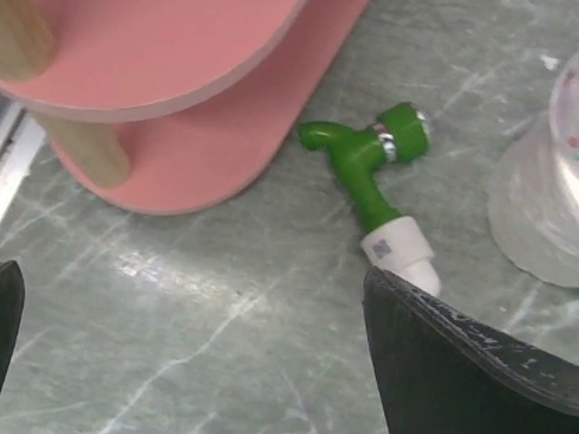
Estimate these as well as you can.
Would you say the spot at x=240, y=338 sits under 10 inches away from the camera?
No
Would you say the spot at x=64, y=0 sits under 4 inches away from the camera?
No
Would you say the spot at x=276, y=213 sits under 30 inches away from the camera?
Yes
